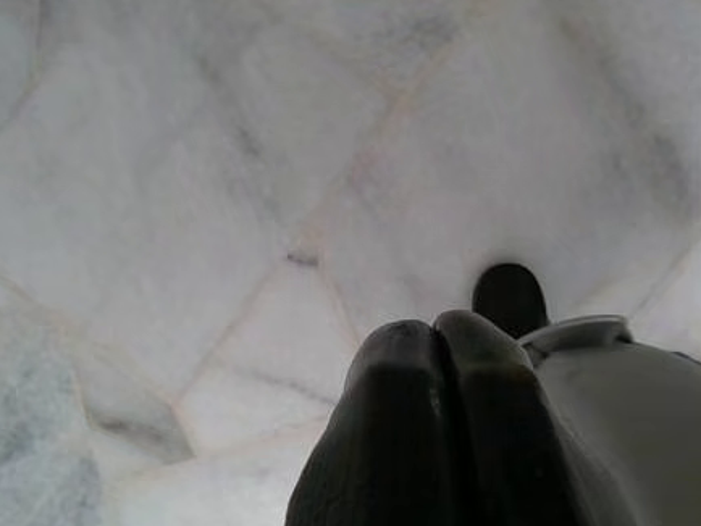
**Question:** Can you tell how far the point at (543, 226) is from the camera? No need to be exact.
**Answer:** 62 cm

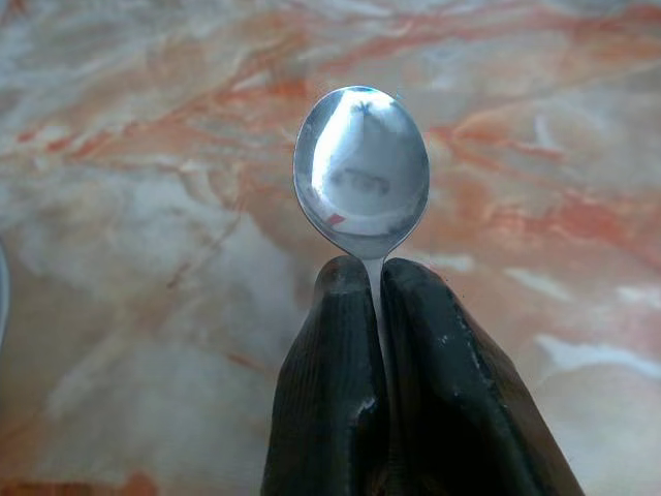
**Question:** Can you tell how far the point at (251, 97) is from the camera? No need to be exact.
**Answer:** 22 cm

